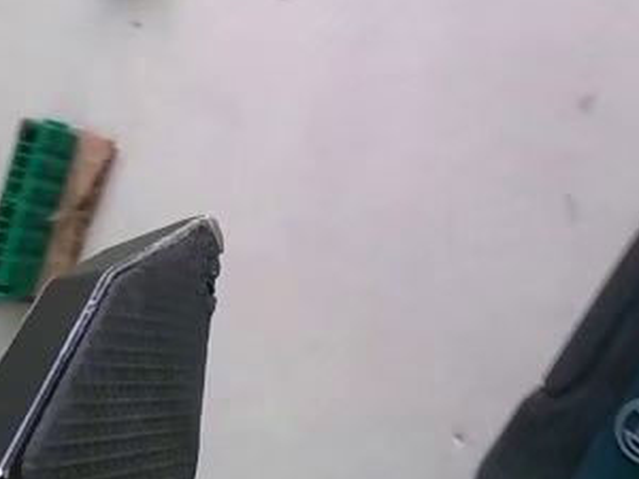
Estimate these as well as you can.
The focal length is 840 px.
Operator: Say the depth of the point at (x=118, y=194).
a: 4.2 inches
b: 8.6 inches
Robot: b
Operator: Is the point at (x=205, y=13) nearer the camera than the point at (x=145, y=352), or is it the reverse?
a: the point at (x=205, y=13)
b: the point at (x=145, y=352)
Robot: b
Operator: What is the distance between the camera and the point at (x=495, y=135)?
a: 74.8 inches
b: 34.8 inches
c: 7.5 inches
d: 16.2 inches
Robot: c
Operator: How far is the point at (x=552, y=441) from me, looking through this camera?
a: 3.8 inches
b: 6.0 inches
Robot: b
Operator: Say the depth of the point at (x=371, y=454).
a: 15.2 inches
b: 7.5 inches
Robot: b
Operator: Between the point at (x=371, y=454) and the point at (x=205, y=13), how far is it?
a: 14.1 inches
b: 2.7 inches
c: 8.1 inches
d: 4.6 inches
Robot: d
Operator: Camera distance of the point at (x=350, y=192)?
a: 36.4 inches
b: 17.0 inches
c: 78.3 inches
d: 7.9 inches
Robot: d
